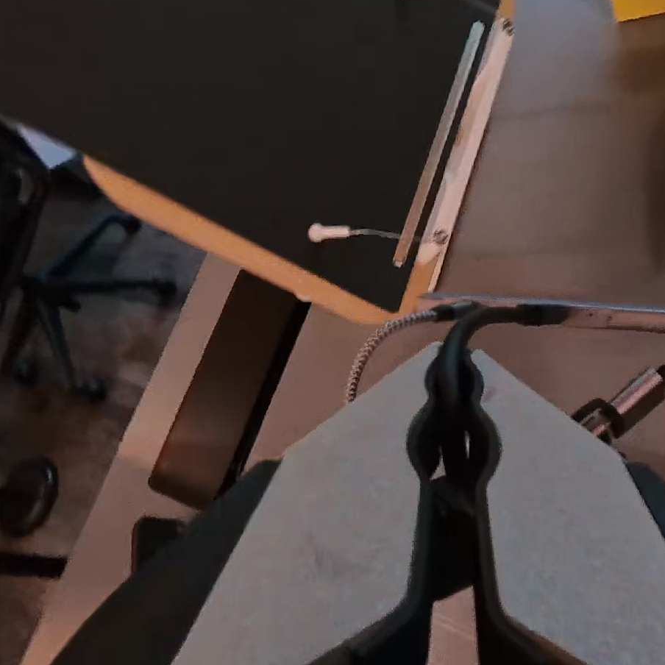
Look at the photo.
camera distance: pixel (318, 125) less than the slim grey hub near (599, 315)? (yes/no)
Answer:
no
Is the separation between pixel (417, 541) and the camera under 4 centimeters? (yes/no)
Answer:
no
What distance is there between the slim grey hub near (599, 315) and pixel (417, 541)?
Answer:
14.3 centimeters
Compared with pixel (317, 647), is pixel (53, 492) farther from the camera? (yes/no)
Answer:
yes
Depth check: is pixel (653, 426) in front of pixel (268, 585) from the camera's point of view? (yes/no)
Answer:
no
